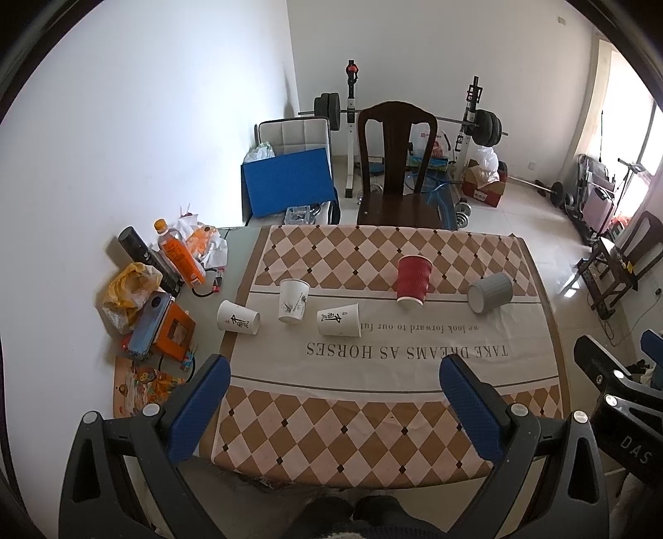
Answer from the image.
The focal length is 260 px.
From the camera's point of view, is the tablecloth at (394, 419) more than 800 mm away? No
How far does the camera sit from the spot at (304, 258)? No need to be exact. About 703 mm
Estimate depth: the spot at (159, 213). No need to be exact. About 608 mm
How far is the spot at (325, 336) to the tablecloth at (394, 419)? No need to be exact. About 237 mm
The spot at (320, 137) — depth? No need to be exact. About 1210 mm
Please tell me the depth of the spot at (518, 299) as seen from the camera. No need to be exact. About 581 mm
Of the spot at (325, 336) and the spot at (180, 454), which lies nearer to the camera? The spot at (180, 454)
